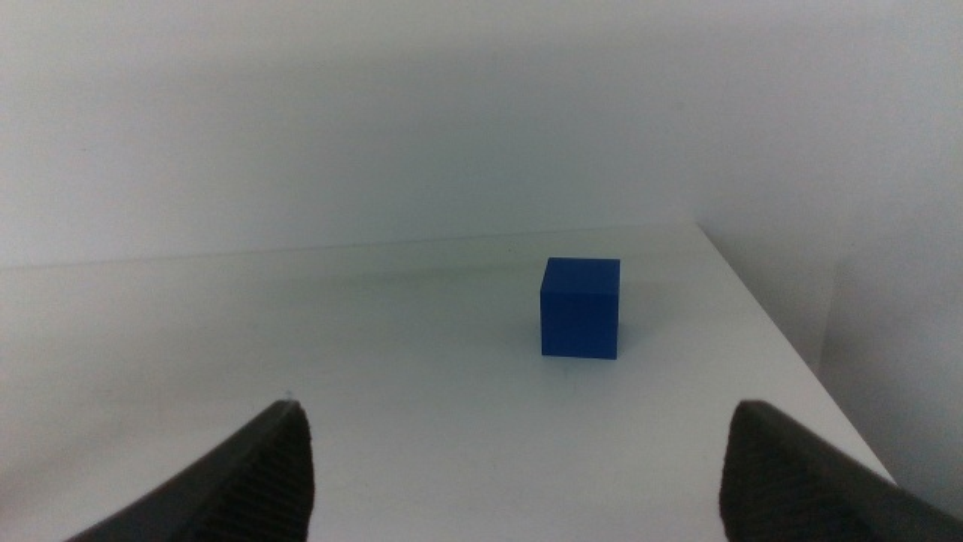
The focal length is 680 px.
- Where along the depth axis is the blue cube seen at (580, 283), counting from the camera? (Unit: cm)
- About 44.8 centimeters
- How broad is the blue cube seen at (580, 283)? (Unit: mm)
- About 49 millimeters
